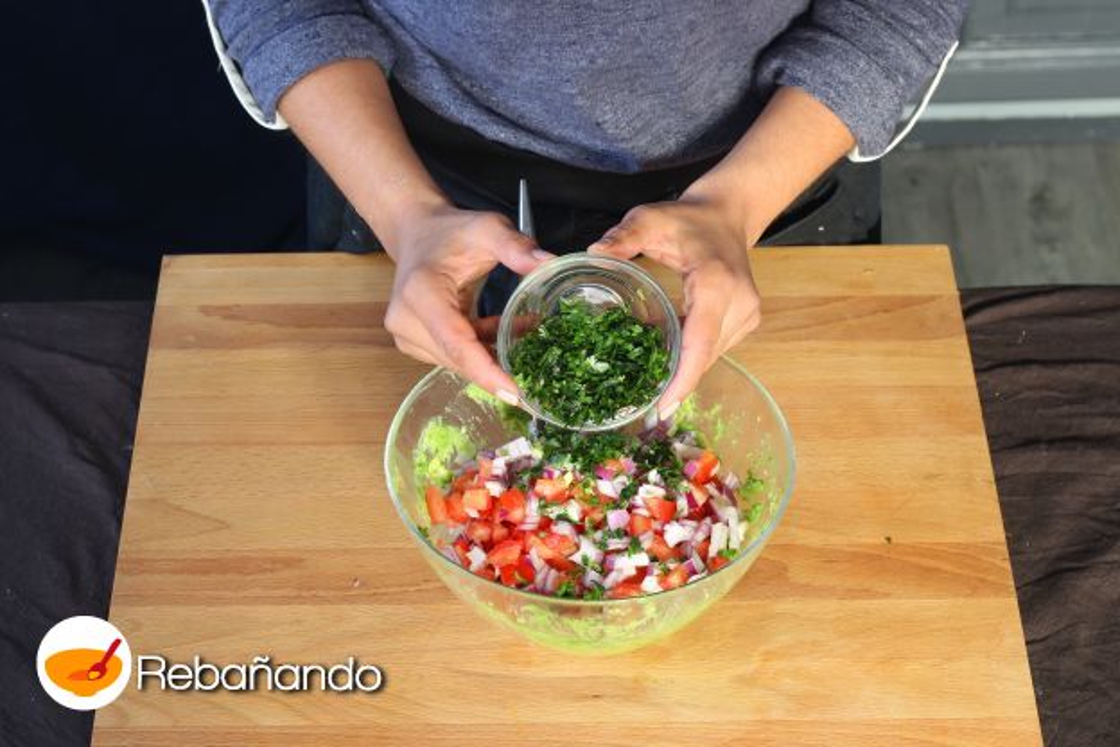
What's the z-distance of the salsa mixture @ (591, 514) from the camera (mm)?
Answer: 1093
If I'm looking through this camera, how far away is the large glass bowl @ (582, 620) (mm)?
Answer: 1032
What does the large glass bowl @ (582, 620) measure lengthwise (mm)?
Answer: 231
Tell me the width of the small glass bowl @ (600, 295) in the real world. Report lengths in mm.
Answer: 100
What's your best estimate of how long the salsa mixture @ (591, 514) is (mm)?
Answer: 192
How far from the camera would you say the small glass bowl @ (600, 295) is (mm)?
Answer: 1089
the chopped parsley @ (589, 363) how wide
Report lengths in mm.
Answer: 89
